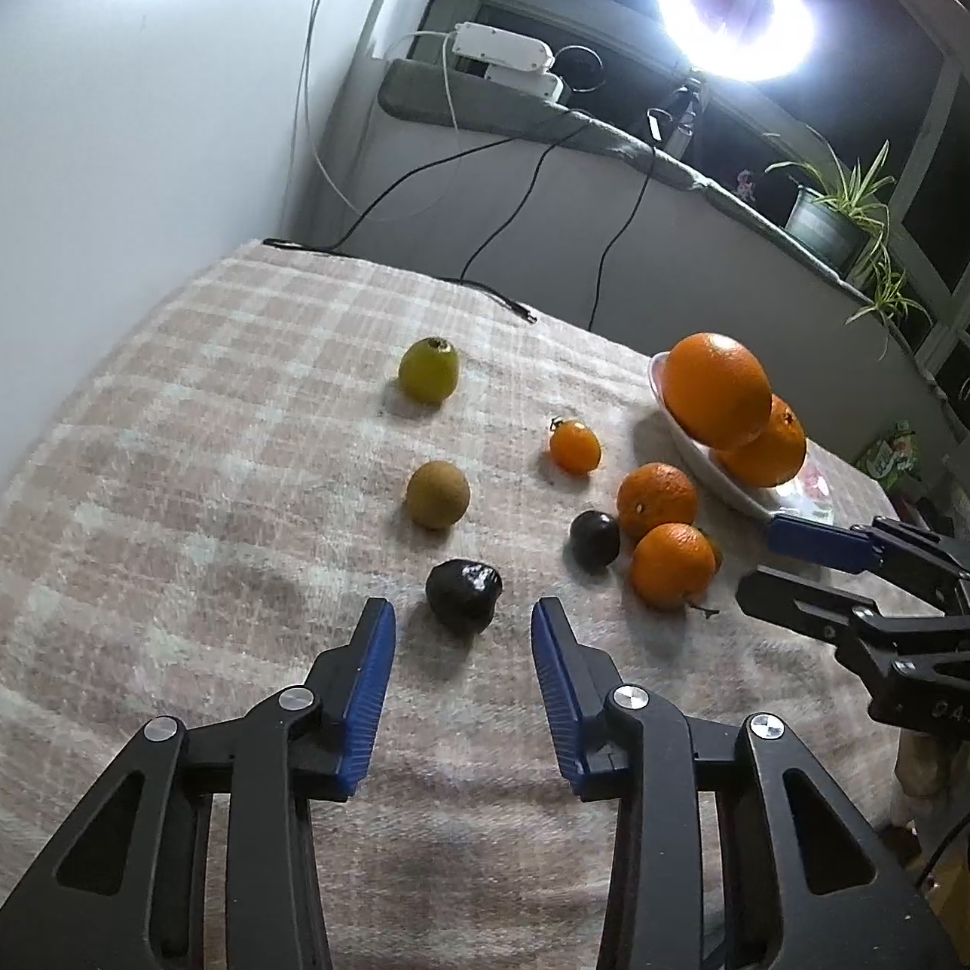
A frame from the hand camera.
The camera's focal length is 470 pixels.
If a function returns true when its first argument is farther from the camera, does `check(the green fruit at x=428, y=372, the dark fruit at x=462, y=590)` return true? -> Yes
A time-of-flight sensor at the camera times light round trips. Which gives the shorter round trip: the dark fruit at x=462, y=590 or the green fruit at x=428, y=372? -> The dark fruit
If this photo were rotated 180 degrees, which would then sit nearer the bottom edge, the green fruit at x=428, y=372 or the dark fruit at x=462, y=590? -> The green fruit
